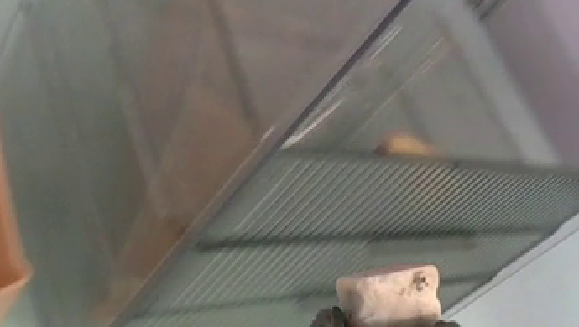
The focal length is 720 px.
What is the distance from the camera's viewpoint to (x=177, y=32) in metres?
0.236

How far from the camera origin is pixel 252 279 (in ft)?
0.943

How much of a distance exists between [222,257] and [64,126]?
0.288ft

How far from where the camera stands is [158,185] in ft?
0.780

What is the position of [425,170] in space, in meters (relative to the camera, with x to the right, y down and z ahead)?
(0.050, 0.002, 0.261)

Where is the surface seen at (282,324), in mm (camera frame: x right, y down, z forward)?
(-3, 78, 346)

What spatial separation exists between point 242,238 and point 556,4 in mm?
635

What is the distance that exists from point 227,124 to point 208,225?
0.040 meters

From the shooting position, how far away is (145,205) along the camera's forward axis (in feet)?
0.805

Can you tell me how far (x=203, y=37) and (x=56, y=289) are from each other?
0.135m

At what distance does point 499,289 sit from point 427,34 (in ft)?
0.635

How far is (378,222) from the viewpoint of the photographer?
285mm

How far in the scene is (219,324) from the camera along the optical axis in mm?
316

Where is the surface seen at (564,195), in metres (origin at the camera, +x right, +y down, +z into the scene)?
(0.133, 0.015, 0.335)

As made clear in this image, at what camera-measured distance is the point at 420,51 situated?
0.456 metres

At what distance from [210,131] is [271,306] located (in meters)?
0.125

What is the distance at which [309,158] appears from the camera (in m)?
0.226

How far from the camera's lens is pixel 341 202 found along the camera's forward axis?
259mm
